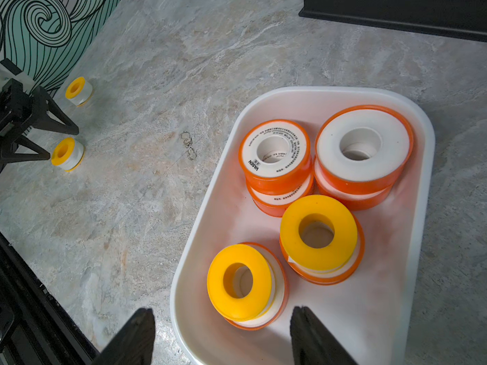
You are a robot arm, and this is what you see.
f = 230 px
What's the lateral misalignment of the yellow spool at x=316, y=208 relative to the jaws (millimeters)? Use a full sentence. The off-center distance of the yellow spool at x=316, y=208 from the gripper centerline is 81mm right.
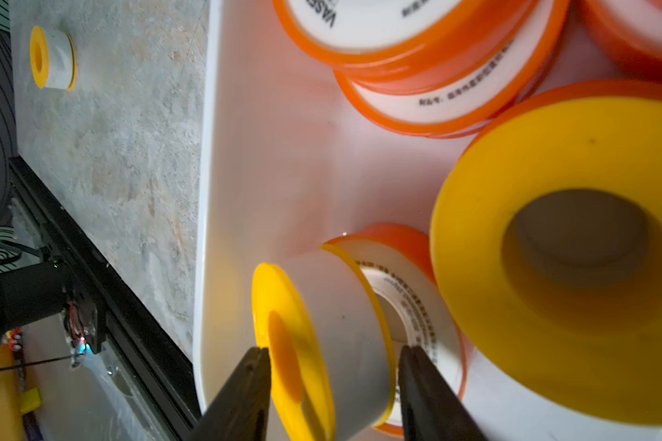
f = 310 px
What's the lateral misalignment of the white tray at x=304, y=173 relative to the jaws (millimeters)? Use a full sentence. The off-center distance of the white tray at x=304, y=173 from the gripper centerline is 11mm left.
